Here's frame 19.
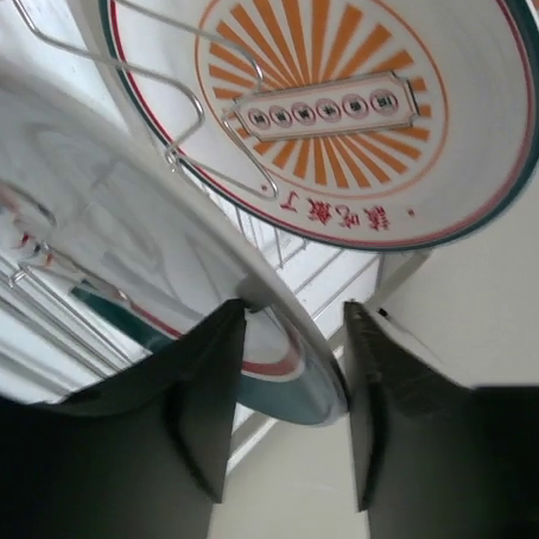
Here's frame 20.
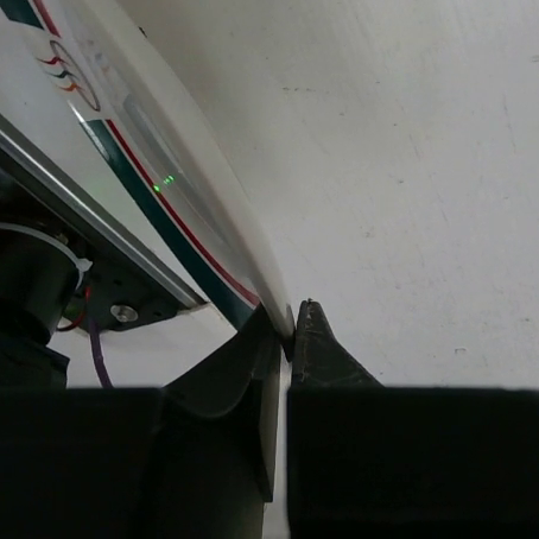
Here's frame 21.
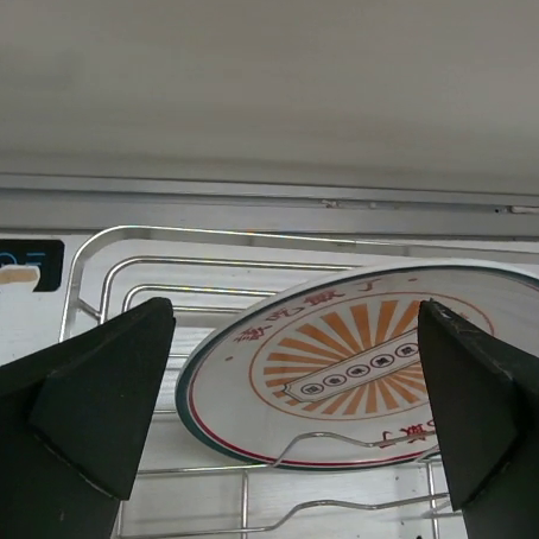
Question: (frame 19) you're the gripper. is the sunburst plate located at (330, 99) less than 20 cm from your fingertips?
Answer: yes

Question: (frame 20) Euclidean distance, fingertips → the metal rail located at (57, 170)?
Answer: It's 17.3 cm.

